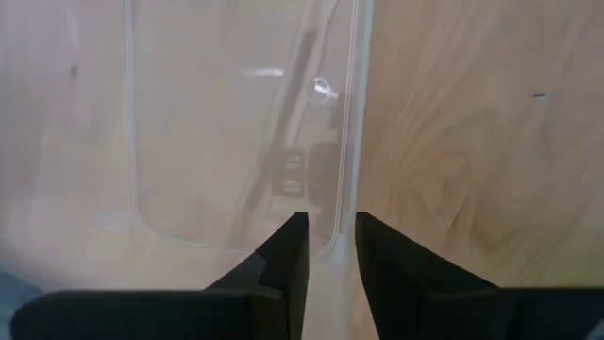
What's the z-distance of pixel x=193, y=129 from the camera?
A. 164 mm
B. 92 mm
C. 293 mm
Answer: A
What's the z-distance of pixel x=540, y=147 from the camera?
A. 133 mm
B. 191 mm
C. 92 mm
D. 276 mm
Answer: A
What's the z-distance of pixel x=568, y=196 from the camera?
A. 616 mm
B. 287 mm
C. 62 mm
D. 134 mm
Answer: D
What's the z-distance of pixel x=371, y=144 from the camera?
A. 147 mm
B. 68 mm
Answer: A
